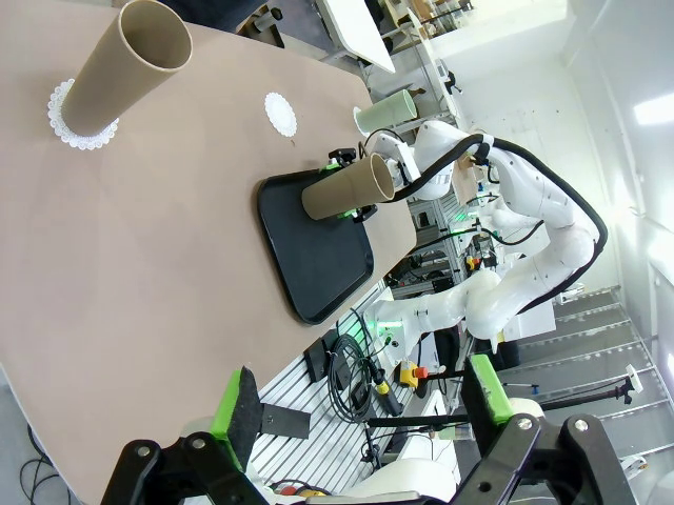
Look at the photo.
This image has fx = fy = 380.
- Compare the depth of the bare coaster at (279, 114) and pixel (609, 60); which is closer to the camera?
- the bare coaster at (279, 114)
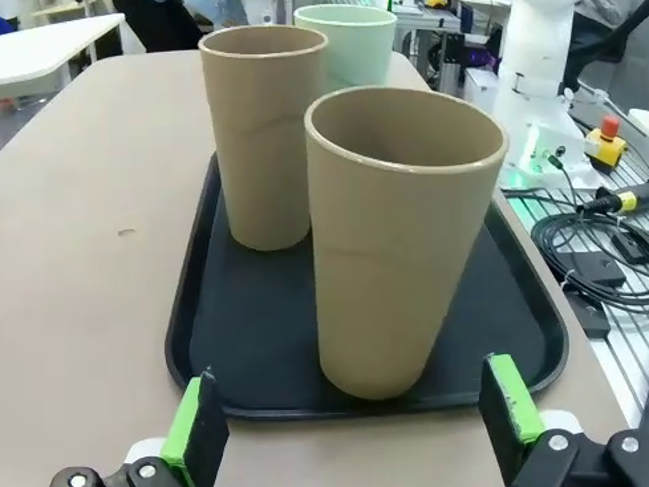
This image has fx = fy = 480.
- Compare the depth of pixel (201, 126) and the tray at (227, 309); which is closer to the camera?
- the tray at (227, 309)
